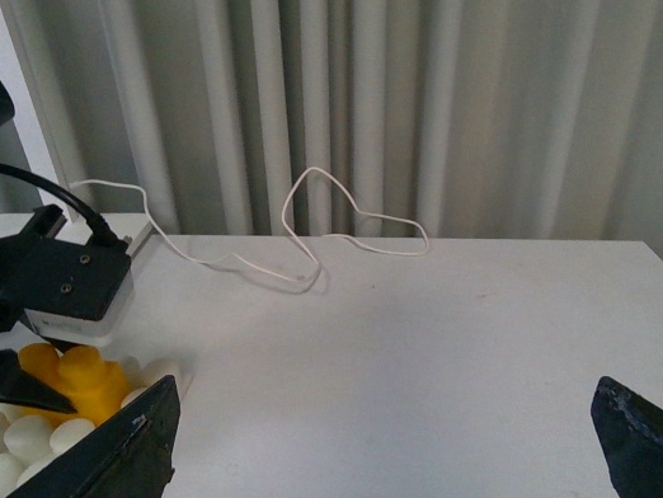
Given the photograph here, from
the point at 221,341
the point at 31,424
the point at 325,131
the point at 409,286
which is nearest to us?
the point at 31,424

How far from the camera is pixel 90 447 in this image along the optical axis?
0.247 feet

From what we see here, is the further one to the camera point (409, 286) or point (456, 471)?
point (409, 286)

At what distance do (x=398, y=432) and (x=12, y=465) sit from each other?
24.0cm

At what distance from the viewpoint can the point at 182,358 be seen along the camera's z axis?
0.407 m

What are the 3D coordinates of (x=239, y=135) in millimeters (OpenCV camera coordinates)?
(-105, -129, 584)

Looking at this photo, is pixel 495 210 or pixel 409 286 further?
pixel 495 210

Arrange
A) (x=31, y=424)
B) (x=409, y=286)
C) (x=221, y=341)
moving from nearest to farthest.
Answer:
1. (x=31, y=424)
2. (x=221, y=341)
3. (x=409, y=286)

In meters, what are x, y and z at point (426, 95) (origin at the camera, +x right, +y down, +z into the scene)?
(0.101, -0.164, 0.550)

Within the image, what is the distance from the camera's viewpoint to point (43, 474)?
70 millimetres

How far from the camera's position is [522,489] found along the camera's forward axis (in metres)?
0.297

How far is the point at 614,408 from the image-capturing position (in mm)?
90

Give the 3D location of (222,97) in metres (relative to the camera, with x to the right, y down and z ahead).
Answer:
(-0.118, -0.164, 0.557)

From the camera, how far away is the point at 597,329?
0.432 m

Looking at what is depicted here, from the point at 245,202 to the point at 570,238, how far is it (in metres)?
0.406

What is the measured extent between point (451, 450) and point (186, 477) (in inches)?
6.72

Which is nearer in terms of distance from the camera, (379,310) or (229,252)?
(379,310)

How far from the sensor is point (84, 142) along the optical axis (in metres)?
0.609

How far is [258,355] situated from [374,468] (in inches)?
5.51

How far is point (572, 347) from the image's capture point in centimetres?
41.2

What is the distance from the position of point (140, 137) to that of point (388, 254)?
309 mm

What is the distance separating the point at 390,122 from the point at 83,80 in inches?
13.81

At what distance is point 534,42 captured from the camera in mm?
536
